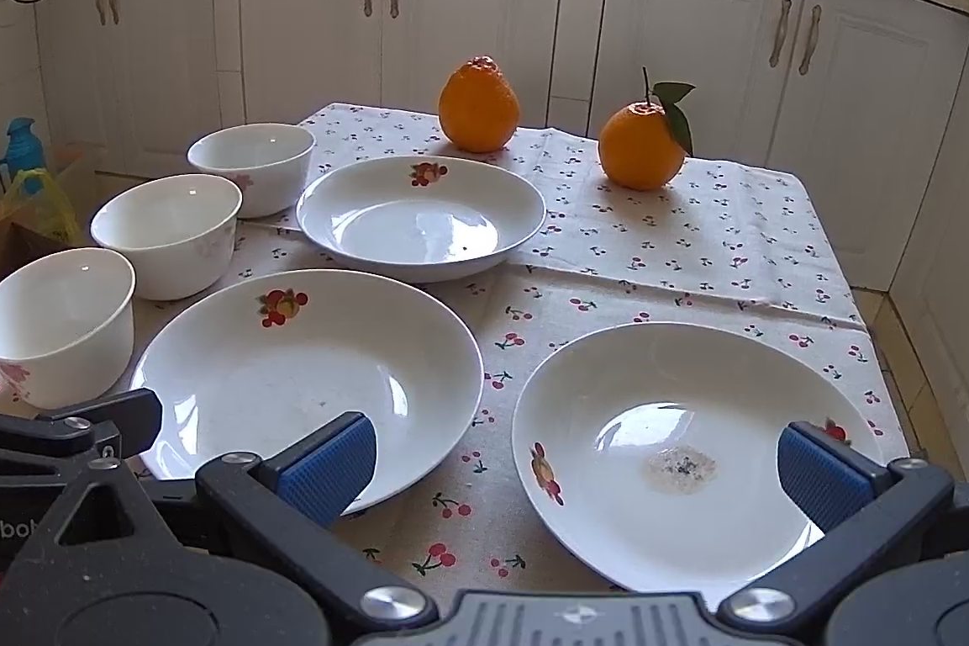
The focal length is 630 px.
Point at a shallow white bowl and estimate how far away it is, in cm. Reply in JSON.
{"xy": [55, 325], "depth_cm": 28.2}
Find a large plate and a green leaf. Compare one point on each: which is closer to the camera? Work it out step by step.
Large plate: at (271, 355), depth: about 32.5 cm
Green leaf: at (676, 119), depth: about 55.3 cm
Depths: 32.5 < 55.3
Answer: large plate
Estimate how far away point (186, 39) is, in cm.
124.8
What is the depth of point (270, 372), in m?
0.314
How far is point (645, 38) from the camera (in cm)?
116.6
